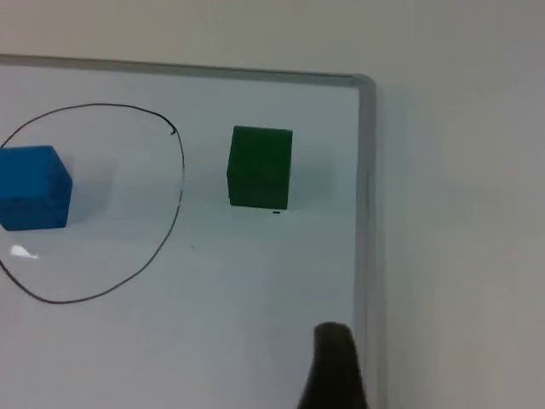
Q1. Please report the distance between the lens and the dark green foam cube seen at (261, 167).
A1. It's 41.4 cm away.

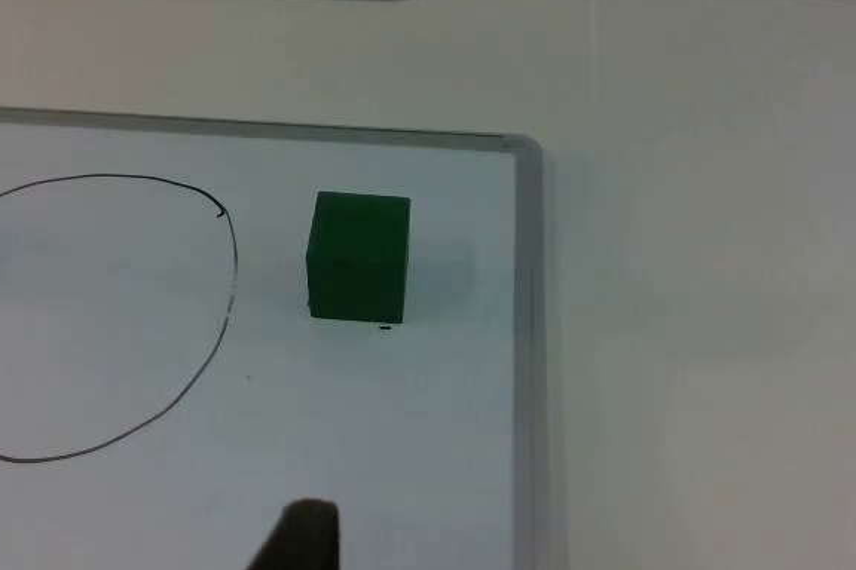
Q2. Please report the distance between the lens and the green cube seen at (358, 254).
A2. It's 45.4 cm away.

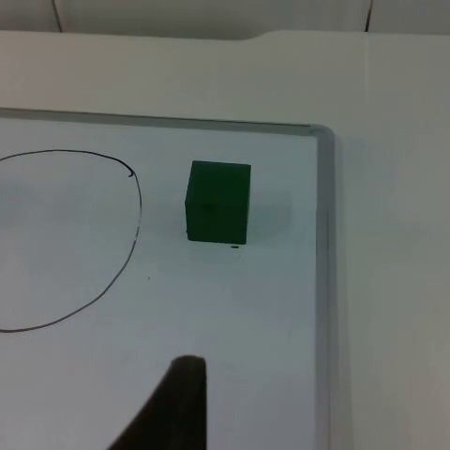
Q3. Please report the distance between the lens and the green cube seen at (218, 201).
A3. It's 45.3 cm away.

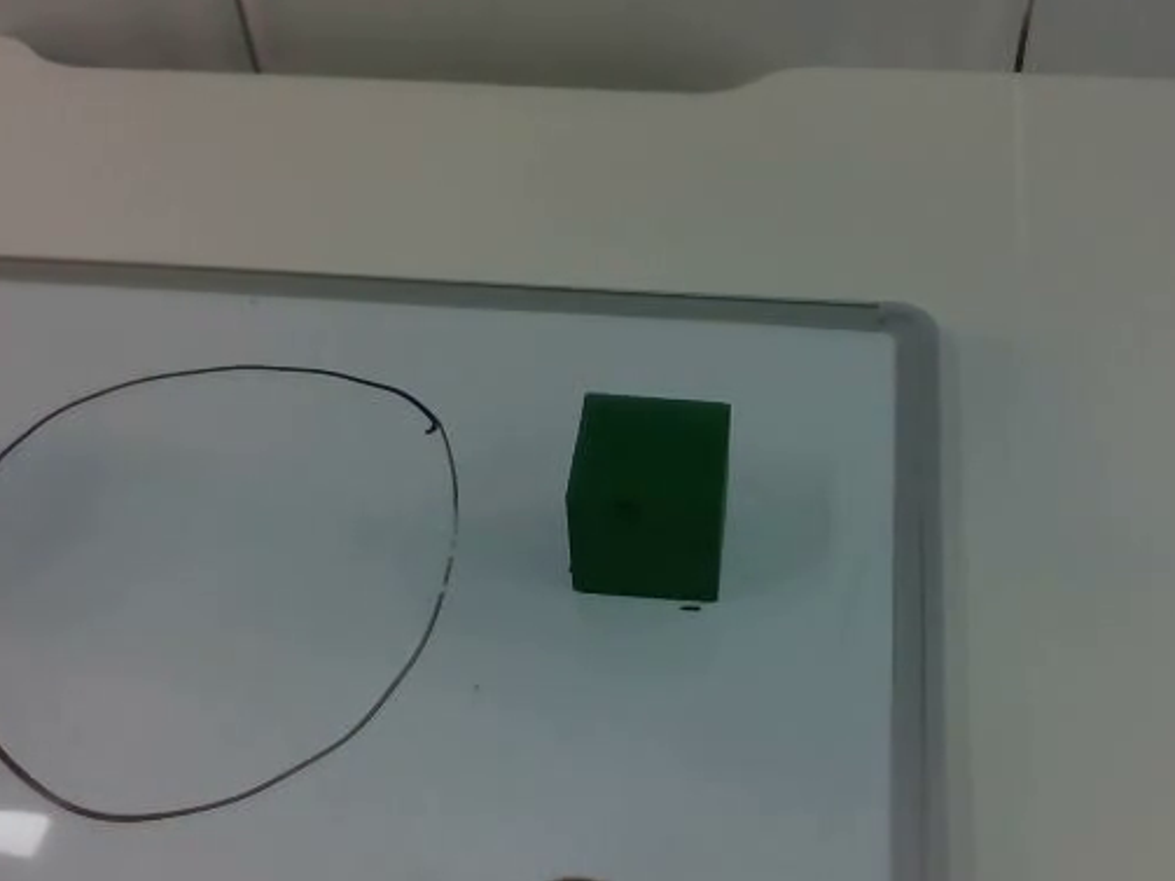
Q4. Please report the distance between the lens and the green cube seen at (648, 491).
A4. It's 45.3 cm away.

